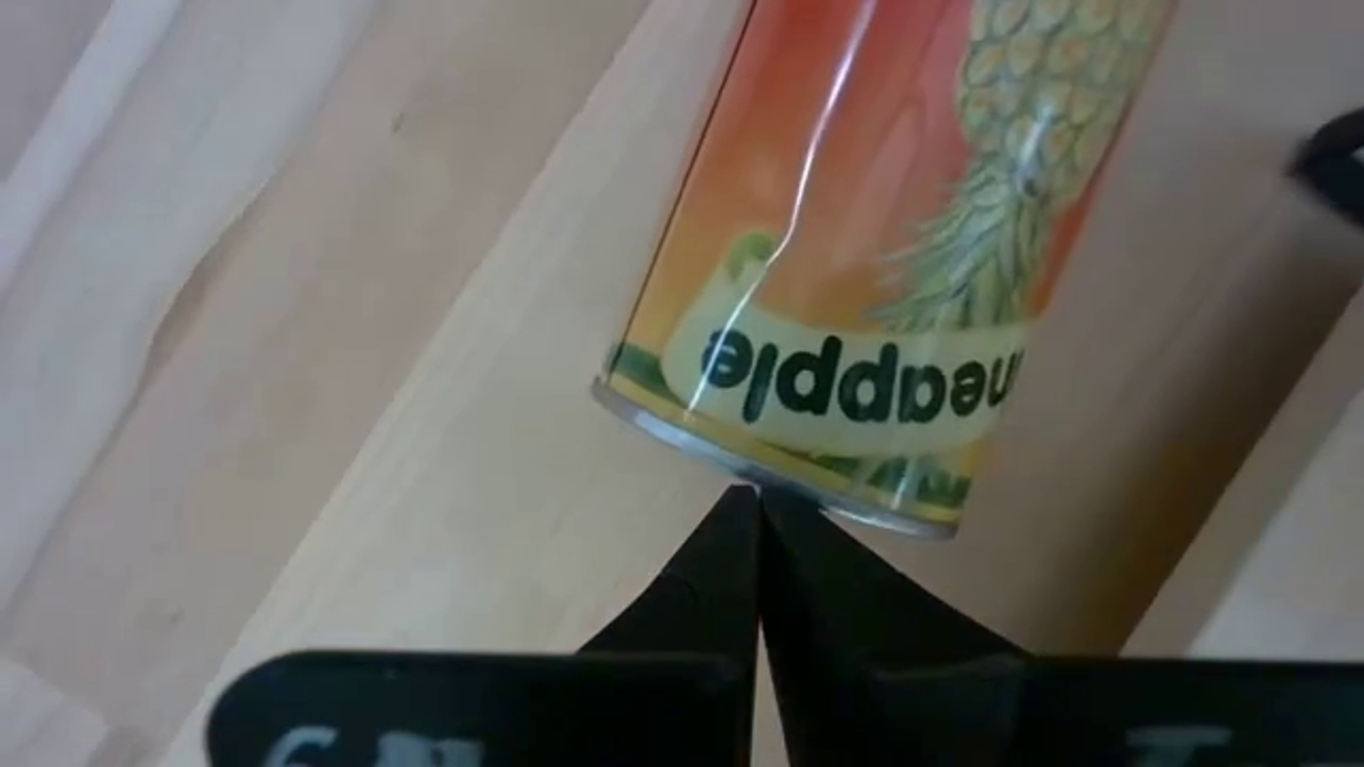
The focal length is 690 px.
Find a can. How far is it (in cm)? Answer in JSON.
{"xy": [817, 361], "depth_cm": 8.9}
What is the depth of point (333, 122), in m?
0.145
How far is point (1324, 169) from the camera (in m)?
0.149
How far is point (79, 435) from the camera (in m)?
0.150
